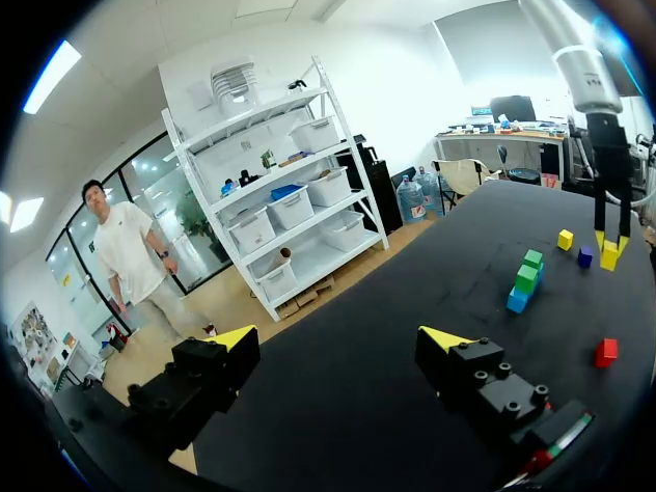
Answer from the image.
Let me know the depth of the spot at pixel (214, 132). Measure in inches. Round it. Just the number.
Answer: 45
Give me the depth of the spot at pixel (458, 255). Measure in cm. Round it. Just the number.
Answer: 41
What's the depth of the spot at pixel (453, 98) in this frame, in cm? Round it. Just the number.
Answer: 205
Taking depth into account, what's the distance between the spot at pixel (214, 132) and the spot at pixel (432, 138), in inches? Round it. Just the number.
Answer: 95
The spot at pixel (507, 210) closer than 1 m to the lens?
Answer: Yes.
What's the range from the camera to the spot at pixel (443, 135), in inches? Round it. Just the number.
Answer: 81
